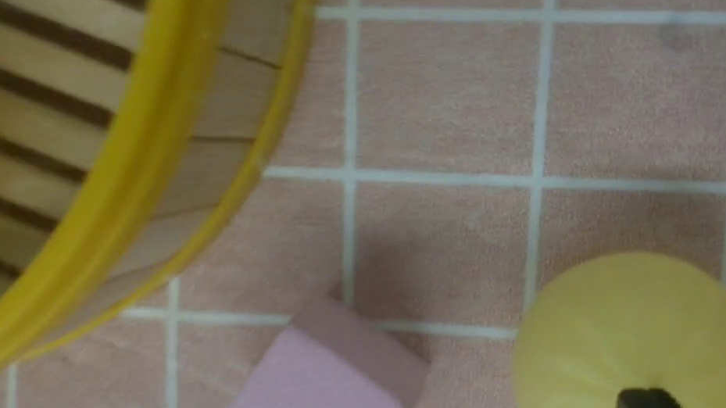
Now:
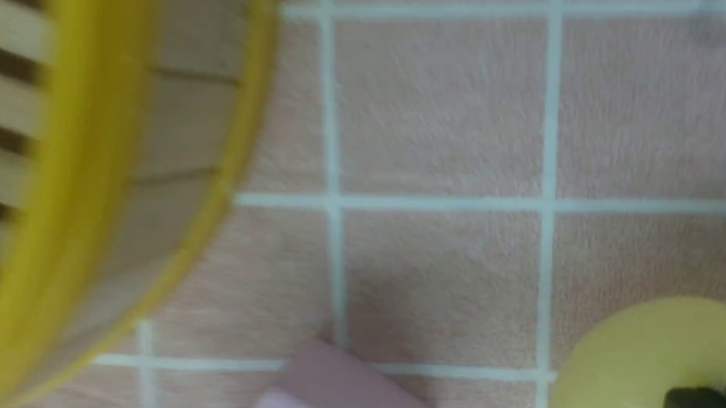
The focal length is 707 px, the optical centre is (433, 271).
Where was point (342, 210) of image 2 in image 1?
[357, 183]
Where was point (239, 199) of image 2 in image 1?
[268, 171]
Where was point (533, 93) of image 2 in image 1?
[526, 85]
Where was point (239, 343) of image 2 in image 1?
[259, 300]
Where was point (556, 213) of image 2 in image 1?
[544, 189]
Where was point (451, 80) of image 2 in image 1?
[457, 72]
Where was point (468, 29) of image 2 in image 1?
[473, 29]
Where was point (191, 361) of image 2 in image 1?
[214, 315]
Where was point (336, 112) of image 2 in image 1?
[356, 97]
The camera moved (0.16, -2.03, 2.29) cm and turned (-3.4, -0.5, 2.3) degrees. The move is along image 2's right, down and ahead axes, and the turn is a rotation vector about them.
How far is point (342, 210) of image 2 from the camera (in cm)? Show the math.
Match in image 1: (357, 183)
Lens distortion: small
Without the rotation = (357, 183) rotated by (3.4, 0.5, -2.3) degrees = (358, 143)
Disparity in y = 143 - 210 = -67 px
Pixels from centre = 143 - 271 = -128 px
Depth = (focal length * move down - pixels from centre * move ahead) / disparity = (707 * (-2.03) - (-128) * 2.29) / (-67) = (-1435.21 - (-293.12)) / (-67) = -1142.09 / (-67) = 17.0 cm
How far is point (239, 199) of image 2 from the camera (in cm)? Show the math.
Match in image 1: (268, 171)
Lens distortion: small
Without the rotation = (268, 171) rotated by (3.4, 0.5, -2.3) degrees = (268, 135)
Disparity in y = 135 - 199 = -64 px
Pixels from centre = 135 - 271 = -136 px
Depth = (focal length * move down - pixels from centre * move ahead) / disparity = (707 * (-2.03) - (-136) * 2.29) / (-64) = (-1435.21 - (-311.44)) / (-64) = -1123.77 / (-64) = 17.6 cm
